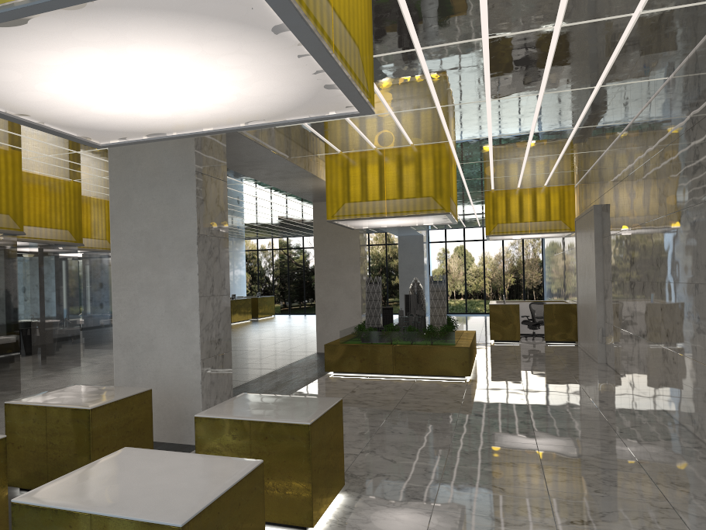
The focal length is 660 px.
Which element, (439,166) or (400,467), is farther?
(439,166)

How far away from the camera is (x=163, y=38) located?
4.09m

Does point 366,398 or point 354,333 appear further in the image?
point 354,333

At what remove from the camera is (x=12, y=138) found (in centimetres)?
1344

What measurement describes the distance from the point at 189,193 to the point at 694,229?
780 cm

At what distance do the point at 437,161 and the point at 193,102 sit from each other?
12377 millimetres

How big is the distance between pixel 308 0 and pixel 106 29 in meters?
1.25

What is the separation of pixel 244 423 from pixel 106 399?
212cm

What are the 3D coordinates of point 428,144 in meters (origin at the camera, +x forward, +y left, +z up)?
(17.50, -1.79, 2.98)

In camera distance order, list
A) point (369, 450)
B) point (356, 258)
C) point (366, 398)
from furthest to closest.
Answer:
point (356, 258)
point (366, 398)
point (369, 450)

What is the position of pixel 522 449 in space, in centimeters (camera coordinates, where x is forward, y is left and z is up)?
(1065, -242, -275)

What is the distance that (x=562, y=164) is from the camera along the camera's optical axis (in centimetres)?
2226

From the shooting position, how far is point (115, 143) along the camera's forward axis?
6.89 m

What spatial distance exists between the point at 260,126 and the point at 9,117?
94.4 inches

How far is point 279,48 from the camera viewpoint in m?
4.50

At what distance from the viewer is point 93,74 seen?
4.64 metres

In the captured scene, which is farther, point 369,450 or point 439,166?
point 439,166

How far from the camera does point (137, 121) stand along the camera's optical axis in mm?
6081

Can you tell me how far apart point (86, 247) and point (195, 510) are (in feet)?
67.7

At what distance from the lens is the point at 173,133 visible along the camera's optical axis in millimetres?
6670

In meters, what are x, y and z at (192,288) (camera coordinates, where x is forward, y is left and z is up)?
(10.25, 2.51, -0.36)

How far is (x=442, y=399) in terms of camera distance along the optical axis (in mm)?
14846

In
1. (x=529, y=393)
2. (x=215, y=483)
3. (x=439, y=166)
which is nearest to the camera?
(x=215, y=483)
